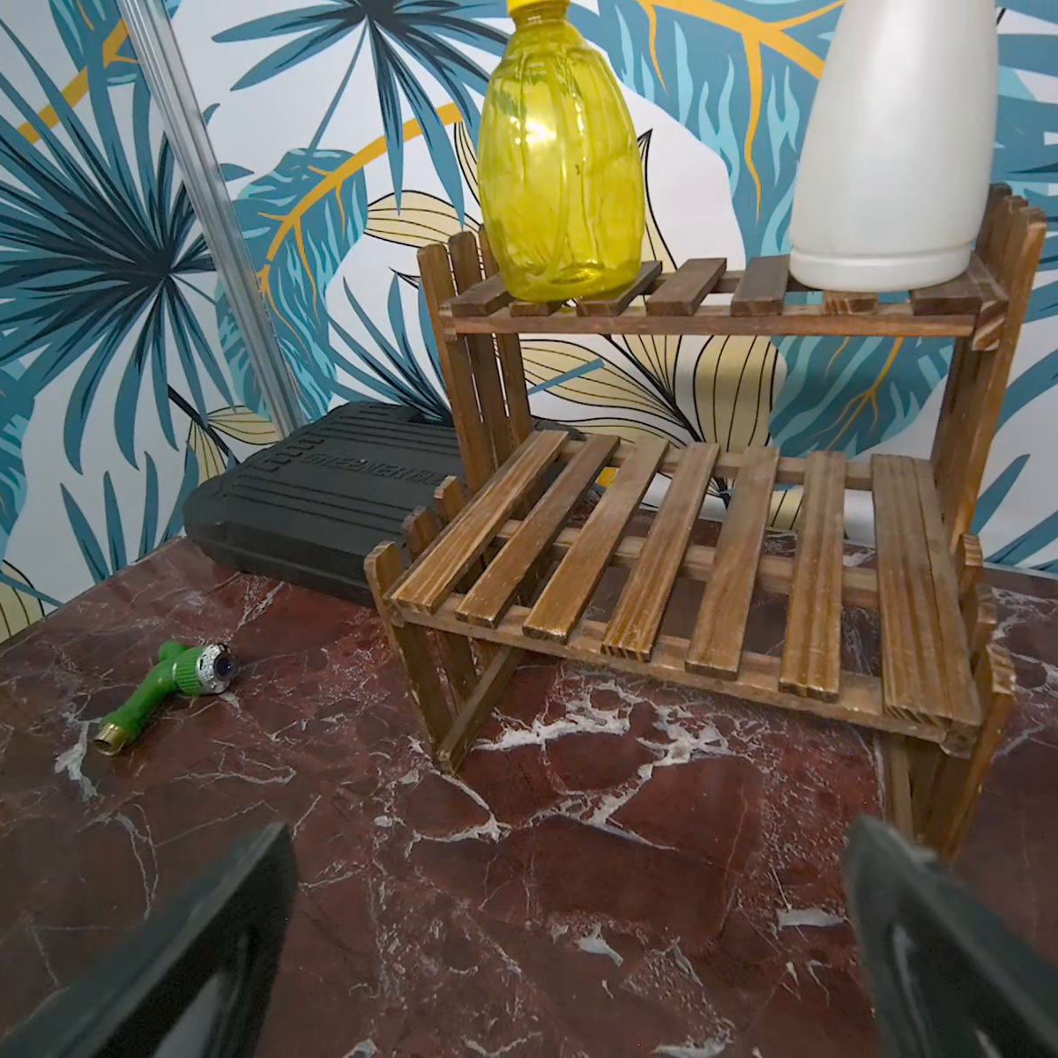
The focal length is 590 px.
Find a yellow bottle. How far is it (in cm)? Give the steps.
Location: (560, 174)
Endpoints: (478, 152), (638, 148)
Size in pixels = sqrt((638 - 478)**2 + (152 - 148)**2) = 160 px
Real size ~ 8.3 cm
Depth = focal length * real size / size in pixels = 590 * 8.3 / 160 = 30.6 cm
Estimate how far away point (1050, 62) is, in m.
0.398
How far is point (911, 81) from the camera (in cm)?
24.1
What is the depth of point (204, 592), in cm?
62.9
